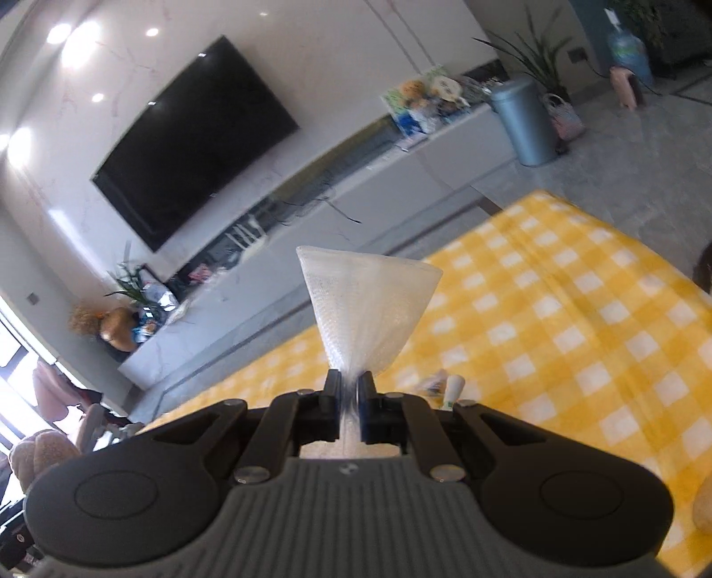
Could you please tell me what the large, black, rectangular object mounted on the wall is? A television
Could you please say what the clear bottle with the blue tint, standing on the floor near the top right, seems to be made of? It seems to be made of plastic.
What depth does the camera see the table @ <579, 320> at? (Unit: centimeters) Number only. 27
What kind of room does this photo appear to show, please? It appears to be a living room in a home.
